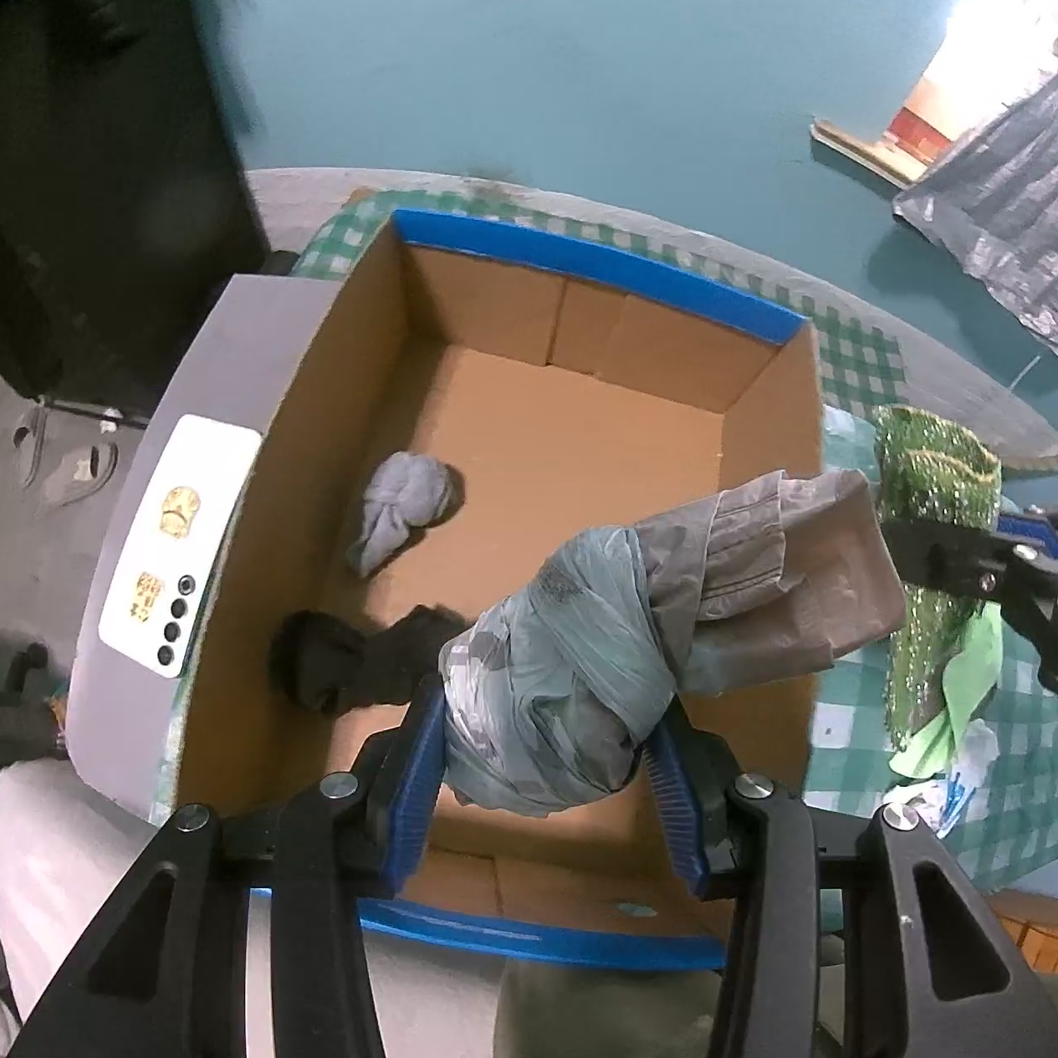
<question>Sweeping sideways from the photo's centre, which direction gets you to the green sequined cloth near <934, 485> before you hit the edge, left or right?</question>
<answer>Right.</answer>
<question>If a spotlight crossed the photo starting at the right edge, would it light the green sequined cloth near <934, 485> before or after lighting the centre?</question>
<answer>Before.</answer>
